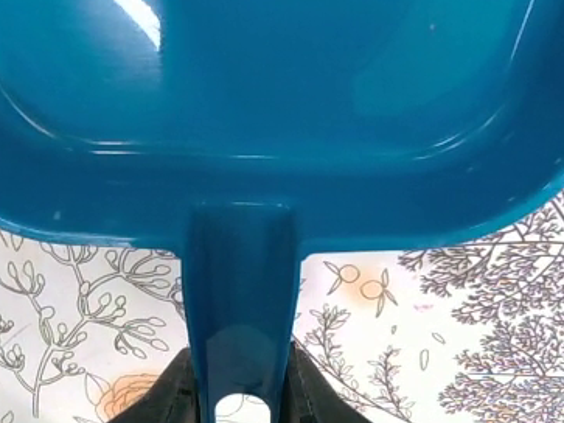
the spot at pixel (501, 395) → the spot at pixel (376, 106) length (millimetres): 123
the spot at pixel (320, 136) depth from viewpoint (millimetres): 126
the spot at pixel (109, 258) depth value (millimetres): 181
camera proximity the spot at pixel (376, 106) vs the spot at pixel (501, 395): spot at pixel (376, 106)
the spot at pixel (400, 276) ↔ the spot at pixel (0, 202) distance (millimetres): 115
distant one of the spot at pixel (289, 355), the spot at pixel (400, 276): spot at pixel (400, 276)
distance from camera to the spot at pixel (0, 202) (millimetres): 100
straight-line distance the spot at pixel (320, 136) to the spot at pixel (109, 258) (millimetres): 86
